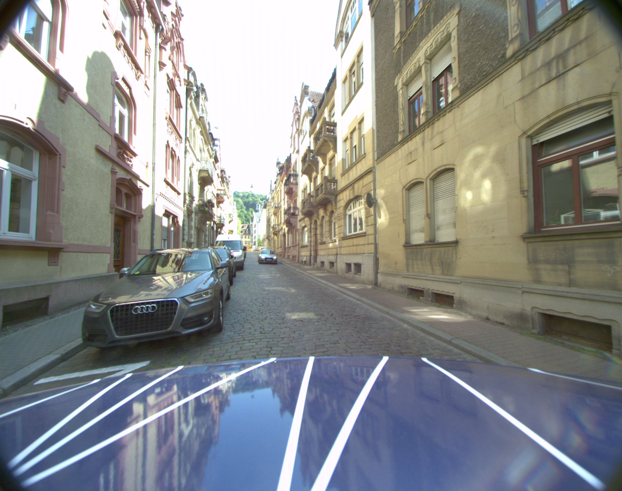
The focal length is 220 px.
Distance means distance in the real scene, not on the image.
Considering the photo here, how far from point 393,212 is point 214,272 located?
5942 millimetres

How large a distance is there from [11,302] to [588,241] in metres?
9.46

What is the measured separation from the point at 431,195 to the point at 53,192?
9.11 metres

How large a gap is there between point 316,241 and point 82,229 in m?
13.3

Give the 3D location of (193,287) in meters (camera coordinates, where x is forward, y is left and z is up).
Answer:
(3.70, 2.00, -0.67)

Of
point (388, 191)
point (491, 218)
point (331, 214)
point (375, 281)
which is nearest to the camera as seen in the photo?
point (491, 218)

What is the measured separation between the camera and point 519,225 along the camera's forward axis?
4018 millimetres

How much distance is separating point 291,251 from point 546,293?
2302cm

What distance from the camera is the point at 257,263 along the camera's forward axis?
22.7 m

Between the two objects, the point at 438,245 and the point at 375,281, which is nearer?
the point at 438,245

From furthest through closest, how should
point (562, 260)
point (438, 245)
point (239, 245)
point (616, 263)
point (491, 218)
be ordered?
point (239, 245) > point (438, 245) > point (491, 218) > point (562, 260) > point (616, 263)

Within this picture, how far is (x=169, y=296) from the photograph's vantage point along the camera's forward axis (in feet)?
10.9

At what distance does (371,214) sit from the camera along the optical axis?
29.2 feet

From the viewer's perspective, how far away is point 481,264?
4710 millimetres

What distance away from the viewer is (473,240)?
191 inches

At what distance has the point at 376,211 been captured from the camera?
874cm

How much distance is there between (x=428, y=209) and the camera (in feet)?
19.9

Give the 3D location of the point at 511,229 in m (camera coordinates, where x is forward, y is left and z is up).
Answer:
(4.16, -3.78, 0.35)

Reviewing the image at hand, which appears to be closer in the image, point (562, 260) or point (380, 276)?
point (562, 260)

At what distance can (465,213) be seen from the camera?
503 centimetres

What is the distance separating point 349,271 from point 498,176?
24.6ft

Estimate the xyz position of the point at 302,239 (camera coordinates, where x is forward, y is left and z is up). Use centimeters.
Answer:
(2098, 88, 79)

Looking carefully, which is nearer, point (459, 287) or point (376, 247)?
point (459, 287)
